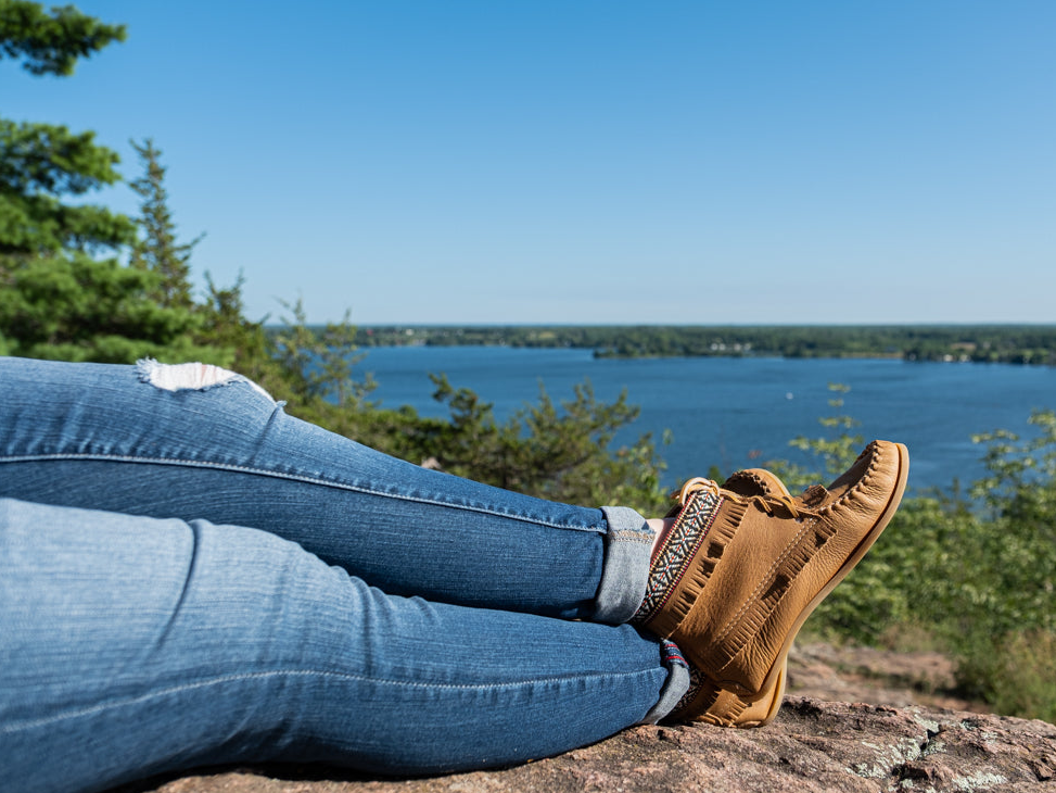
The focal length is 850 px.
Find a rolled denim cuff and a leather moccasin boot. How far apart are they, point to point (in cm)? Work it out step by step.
Rolled denim cuff: pixel (623, 565), depth ≈ 61.4 cm
Leather moccasin boot: pixel (766, 571), depth ≈ 65.7 cm
Difference across the image ≈ 11.1 cm
Depth difference = 65.7 − 61.4 = 4.3 cm
Total distance = √(difference across the image² + depth difference²) = √(11.1² + 4.3²) = 11.9 cm
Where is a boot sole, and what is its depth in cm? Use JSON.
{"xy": [830, 587], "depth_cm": 66.4}
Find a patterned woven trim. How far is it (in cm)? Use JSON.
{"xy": [676, 552], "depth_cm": 65.3}
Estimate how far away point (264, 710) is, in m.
0.46
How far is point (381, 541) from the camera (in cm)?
55.2
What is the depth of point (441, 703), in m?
0.51
